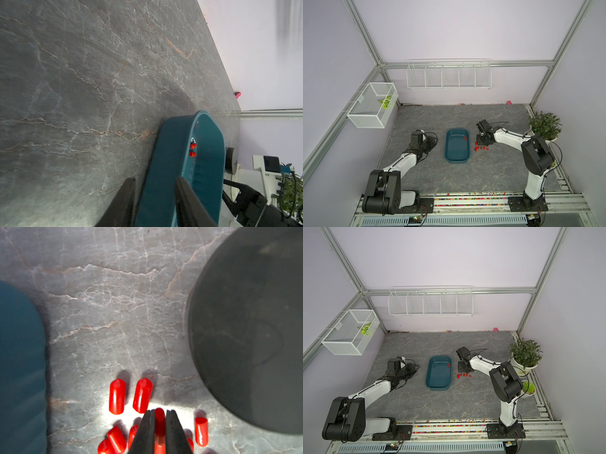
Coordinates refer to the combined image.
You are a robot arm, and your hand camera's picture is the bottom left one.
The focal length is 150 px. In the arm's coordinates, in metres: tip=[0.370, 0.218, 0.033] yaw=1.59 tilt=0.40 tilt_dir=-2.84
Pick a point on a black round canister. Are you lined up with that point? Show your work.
Black round canister: pixel (281, 319)
Going straight down, the gripper lands at: (160, 415)
Offset right in the image ~ 0.042 m
Offset up in the image ~ 0.058 m
Image right, in the arm's axes = (cos(yaw), sin(yaw)) = (cos(1.59), sin(1.59)) = (-0.019, 1.000)
Image up, in the arm's axes = (-sin(yaw), cos(yaw)) = (-1.000, -0.019)
Move = offset right * image right + offset up * image up = 0.042 * (-0.019, 1.000) + 0.058 * (-1.000, -0.019) = (-0.059, 0.041) m
Target = tip + move = (0.370, 0.218) + (-0.059, 0.041) = (0.311, 0.259) m
Distance to move = sqrt((-0.059)**2 + 0.041**2) = 0.072 m
Lined up (within 0.02 m)? 0.072 >= 0.02, so no
